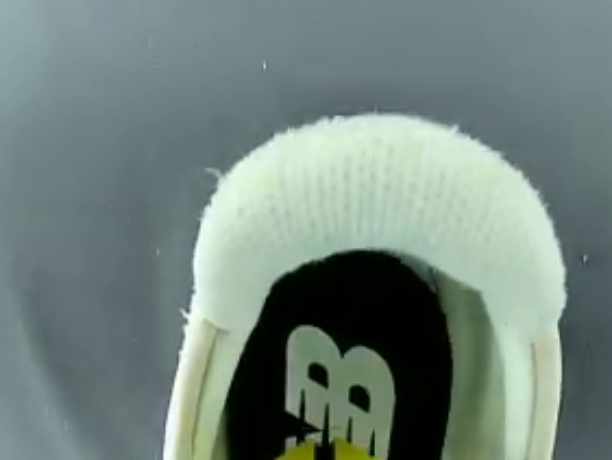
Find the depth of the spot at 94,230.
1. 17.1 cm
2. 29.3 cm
1.
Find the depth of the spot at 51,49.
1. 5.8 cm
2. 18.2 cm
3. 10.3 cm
2.
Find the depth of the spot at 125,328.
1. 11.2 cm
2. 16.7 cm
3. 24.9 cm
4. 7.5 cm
2.
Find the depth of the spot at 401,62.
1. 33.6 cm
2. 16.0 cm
2.
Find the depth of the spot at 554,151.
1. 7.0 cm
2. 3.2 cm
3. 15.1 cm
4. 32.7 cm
3.
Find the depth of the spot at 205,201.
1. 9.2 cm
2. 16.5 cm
2.
